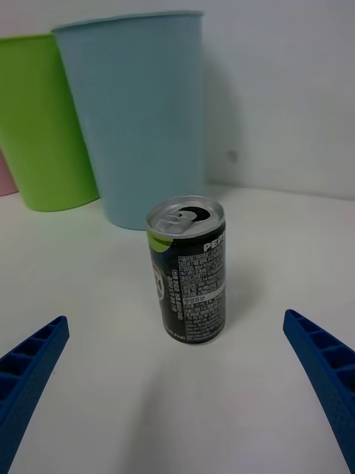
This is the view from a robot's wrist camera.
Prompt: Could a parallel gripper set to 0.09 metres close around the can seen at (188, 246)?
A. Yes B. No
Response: A

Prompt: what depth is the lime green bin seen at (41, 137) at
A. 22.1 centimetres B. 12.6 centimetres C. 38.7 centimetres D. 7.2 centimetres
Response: C

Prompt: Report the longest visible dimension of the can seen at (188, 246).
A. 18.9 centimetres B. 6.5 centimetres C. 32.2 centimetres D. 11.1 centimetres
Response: D

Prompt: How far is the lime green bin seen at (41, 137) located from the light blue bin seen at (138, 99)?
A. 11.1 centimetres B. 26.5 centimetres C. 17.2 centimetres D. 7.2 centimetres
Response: C

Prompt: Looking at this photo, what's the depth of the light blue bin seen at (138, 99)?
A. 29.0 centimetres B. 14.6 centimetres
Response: A

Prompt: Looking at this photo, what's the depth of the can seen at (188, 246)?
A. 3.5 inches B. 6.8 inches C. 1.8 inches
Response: B

